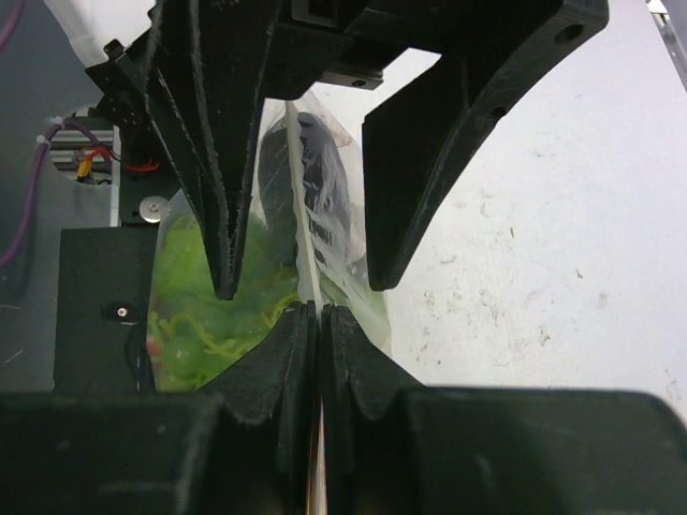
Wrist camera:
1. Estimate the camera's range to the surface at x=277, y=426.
6.9 cm
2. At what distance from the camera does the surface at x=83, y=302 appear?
41.7 cm
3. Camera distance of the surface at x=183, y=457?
3.3 cm
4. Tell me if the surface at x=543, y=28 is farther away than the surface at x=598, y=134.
No
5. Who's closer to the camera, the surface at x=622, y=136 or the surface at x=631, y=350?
The surface at x=631, y=350
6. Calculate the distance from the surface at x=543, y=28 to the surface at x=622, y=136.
62.2 cm
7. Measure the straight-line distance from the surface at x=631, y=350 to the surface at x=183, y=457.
60.7 cm
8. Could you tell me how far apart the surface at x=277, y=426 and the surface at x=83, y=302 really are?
41.8 cm
